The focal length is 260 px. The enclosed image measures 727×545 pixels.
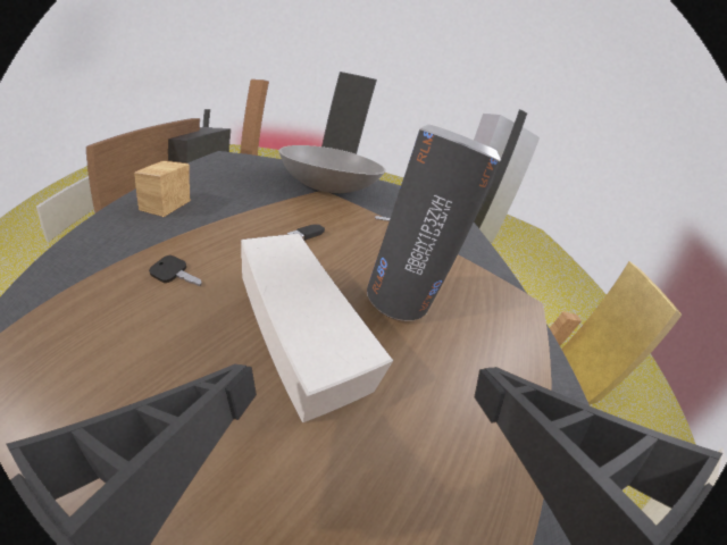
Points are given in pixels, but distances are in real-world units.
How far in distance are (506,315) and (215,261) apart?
0.278 m

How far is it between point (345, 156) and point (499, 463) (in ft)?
1.623

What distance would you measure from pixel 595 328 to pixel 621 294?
291mm

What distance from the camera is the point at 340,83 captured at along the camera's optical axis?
205.6 centimetres

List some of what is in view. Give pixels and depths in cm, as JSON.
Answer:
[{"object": "block", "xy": [309, 327], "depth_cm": 11.8}, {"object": "key", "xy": [172, 270], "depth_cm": 15.9}, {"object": "plug", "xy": [309, 231], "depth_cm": 24.8}, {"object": "bowl", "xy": [326, 175], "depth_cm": 31.8}, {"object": "can", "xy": [429, 220], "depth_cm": 14.0}]

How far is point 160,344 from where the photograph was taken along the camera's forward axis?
115 millimetres

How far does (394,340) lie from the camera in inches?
6.77

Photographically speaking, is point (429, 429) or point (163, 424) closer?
point (163, 424)

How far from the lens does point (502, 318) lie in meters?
0.225

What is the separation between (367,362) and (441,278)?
0.278 ft

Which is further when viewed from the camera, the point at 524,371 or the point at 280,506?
the point at 524,371

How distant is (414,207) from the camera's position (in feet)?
0.466

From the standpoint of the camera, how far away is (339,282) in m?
0.208

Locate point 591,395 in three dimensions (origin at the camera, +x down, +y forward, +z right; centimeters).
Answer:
(78.4, 102.3, 144.9)

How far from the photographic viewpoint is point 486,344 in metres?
0.189

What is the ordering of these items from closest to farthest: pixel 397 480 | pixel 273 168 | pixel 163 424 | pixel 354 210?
1. pixel 163 424
2. pixel 397 480
3. pixel 354 210
4. pixel 273 168

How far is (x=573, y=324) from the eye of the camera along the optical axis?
132.3 centimetres

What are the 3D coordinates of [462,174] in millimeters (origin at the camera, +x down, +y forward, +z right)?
(-52, 121, 53)
